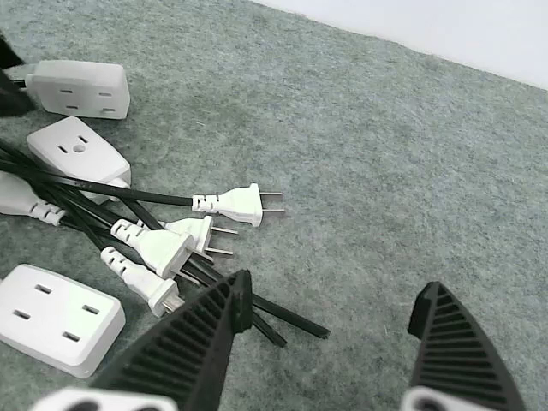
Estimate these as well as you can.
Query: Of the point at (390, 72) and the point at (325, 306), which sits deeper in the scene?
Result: The point at (390, 72) is further.
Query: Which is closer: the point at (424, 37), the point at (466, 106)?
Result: The point at (466, 106) is closest.
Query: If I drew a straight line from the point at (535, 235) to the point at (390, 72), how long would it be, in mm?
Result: Around 163 millimeters.
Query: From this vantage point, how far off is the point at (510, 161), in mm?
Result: Depth: 285 millimeters.
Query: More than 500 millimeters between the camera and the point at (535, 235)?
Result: Nope.
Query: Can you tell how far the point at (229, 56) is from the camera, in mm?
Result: About 289 millimeters.
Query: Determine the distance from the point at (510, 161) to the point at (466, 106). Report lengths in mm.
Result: That's roughly 58 millimeters.
